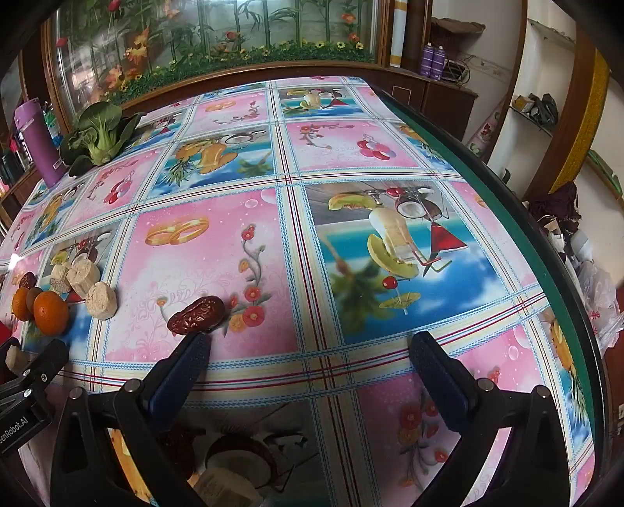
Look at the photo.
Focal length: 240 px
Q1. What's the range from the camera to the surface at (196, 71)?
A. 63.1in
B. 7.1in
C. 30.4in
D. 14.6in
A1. C. 30.4in

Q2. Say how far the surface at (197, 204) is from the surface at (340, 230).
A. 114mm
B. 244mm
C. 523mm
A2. A. 114mm

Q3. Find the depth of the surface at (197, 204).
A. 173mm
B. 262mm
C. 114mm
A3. A. 173mm

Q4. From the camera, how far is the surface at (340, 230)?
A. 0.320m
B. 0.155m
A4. B. 0.155m

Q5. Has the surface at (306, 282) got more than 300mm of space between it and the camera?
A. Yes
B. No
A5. B. No

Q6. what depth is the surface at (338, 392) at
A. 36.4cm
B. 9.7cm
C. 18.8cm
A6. B. 9.7cm

